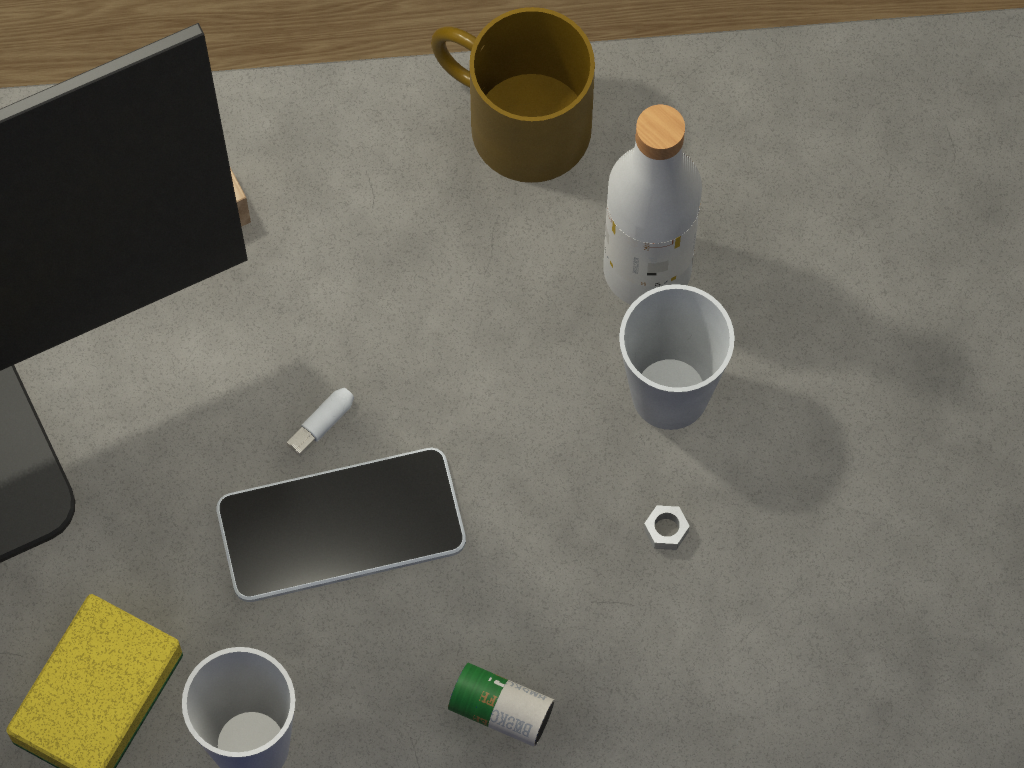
### In this picture, how far from the camera is the battery seen at (x=501, y=704)?
Somewhere near 2.23 meters.

### I'd like the distance from the camera to the phone seen at (x=340, y=524).
2.30 meters.

### What's the 3D distance the battery seen at (x=501, y=704) to the plug seen at (x=321, y=420)?
That's roughly 0.23 meters.

